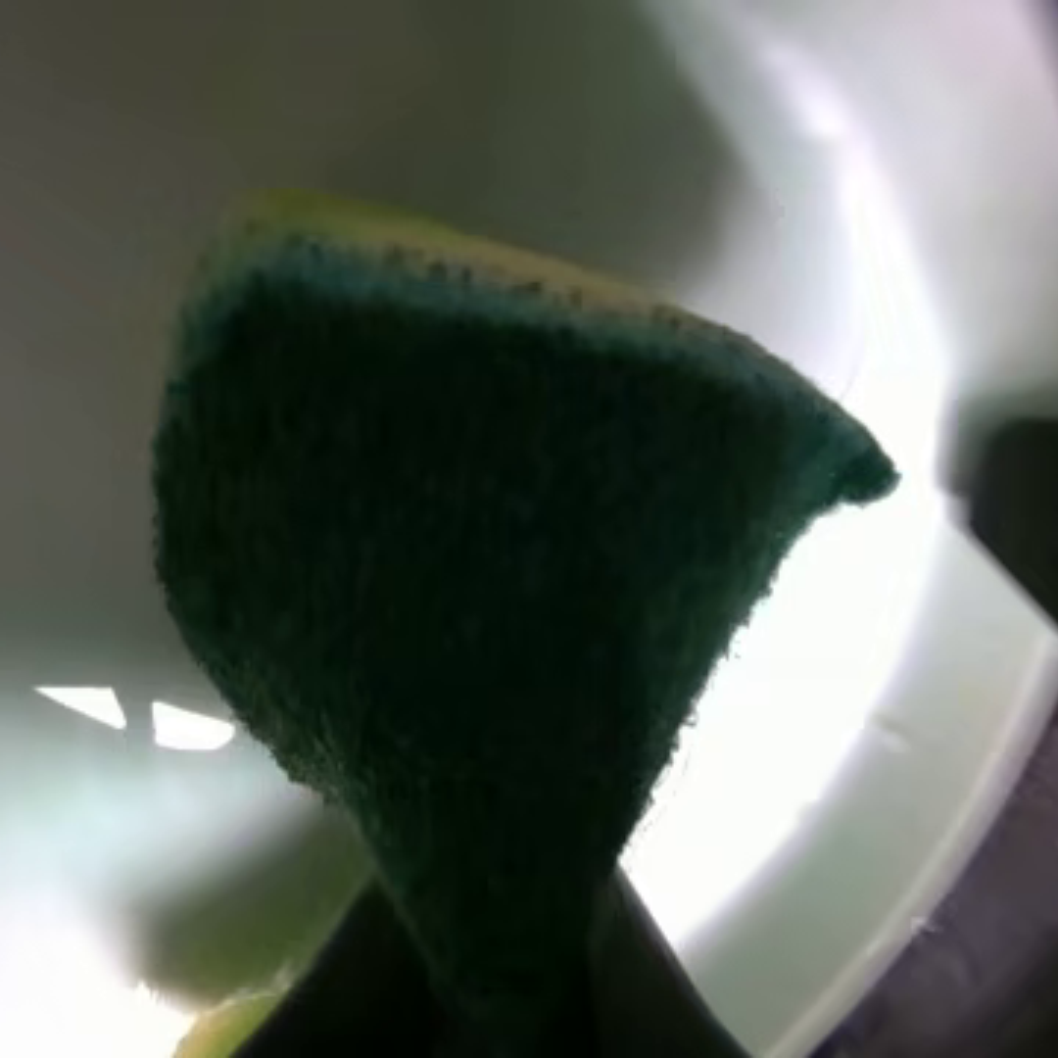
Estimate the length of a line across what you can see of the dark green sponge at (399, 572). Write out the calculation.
Real size ≈ 4.4 cm
Endpoints: (157, 438), (681, 730)
Size in pixels = sqrt((681 - 157)^2 + (730 - 438)^2) = 600 px
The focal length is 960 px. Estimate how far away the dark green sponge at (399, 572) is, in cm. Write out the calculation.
Distance from the camera = focal length * real size / size in pixels = 960 * 4.4 / 600 = 7.0 cm
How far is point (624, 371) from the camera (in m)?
0.065
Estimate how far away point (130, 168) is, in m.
0.074
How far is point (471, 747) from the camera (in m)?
0.068
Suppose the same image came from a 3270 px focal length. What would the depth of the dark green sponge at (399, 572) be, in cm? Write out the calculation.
Distance from the camera = focal length * real size / size in pixels = 3270 * 4.4 / 600 = 24.0 cm
